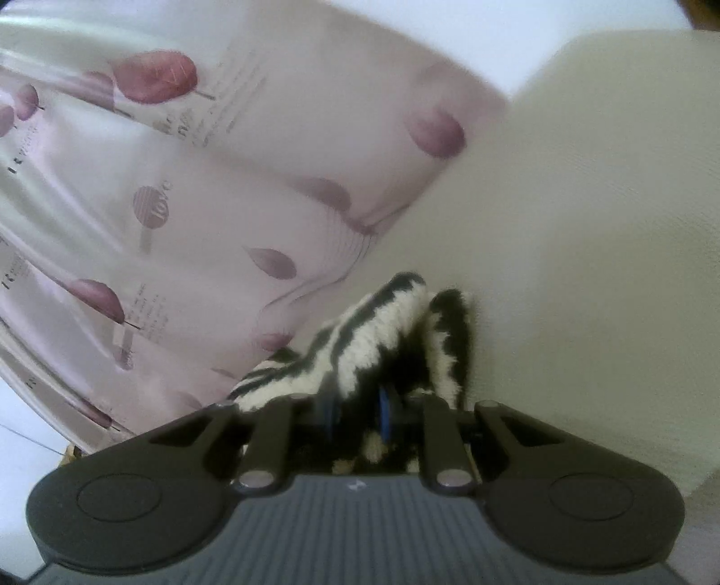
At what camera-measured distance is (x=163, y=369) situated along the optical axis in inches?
27.55

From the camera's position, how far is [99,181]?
41.6 cm

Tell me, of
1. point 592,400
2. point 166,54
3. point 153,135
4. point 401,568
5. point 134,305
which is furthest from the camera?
point 134,305

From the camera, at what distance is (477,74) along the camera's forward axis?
0.318 metres

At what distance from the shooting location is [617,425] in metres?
0.076

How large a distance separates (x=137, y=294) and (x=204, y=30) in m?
0.442

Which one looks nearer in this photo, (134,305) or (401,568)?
(401,568)

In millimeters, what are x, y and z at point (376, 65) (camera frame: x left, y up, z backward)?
(-24, 270, -320)

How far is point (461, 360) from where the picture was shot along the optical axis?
0.490 feet

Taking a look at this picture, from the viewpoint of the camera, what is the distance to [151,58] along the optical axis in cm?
28.6

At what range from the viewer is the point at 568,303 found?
0.123 meters

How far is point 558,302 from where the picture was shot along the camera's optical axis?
0.422 feet

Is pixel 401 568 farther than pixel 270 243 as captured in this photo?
No

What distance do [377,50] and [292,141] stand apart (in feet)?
0.499

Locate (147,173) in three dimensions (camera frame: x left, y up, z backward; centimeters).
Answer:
(31.6, 19.2, -41.5)

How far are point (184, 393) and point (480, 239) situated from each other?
2.602ft

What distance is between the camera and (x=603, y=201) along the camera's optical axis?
0.418ft

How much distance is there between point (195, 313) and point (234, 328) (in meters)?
0.075

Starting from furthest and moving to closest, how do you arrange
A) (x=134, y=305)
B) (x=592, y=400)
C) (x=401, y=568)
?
(x=134, y=305)
(x=592, y=400)
(x=401, y=568)

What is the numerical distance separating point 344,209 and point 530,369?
1.168ft

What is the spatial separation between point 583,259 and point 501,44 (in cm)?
33.8

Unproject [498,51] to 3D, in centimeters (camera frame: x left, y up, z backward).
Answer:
(-17.0, 29.8, -29.4)
